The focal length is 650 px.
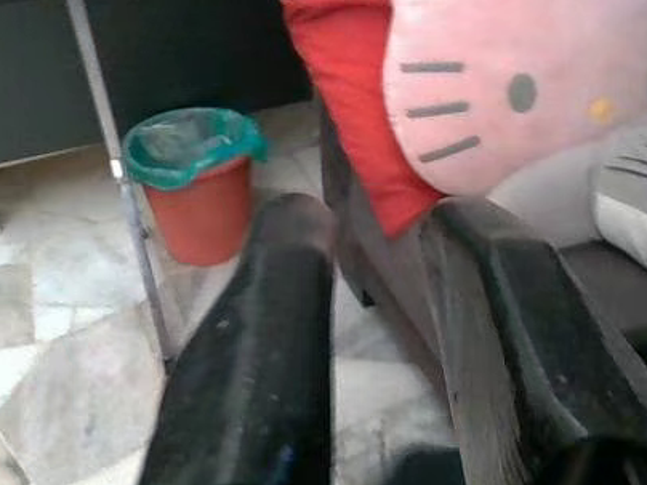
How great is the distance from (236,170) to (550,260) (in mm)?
1221

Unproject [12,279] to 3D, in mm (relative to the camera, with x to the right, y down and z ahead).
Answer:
(-659, 77, 1395)

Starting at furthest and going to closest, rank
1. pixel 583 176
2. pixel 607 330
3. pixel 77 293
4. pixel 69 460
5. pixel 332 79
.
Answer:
pixel 77 293, pixel 69 460, pixel 332 79, pixel 583 176, pixel 607 330

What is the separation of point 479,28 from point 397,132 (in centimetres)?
15.0

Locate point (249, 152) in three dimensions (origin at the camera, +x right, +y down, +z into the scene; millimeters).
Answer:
(-143, -173, 1256)

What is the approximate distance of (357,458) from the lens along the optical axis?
1.050 meters

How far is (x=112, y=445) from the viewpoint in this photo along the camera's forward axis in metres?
1.081

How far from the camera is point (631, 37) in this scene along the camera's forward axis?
747mm

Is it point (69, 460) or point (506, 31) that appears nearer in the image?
point (506, 31)

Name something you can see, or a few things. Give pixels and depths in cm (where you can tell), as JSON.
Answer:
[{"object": "dark cabinet", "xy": [26, 45]}, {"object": "small red bin", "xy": [192, 181], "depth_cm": 121.5}, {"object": "slanted metal pole", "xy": [96, 93]}]

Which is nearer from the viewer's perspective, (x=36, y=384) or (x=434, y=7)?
(x=434, y=7)

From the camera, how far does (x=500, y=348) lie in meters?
0.066

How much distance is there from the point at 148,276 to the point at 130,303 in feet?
0.606

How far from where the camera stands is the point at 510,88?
2.385 ft

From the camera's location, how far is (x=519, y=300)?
0.220ft

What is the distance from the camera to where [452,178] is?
779 millimetres

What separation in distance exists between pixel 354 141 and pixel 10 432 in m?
0.760

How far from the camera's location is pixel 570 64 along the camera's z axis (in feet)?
2.392
